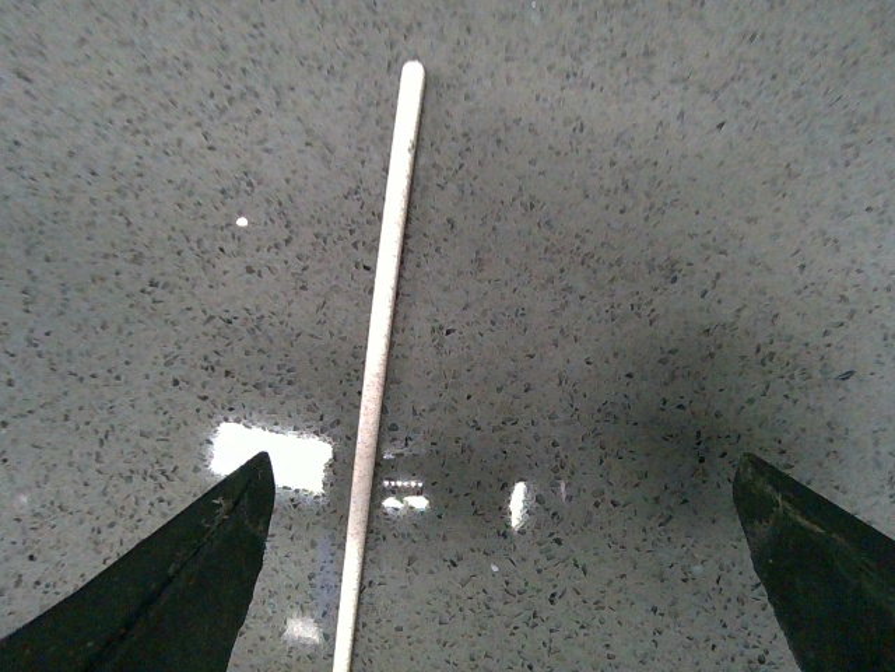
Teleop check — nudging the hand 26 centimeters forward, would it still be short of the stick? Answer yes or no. no
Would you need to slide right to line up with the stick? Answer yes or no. no
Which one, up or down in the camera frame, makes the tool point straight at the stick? up
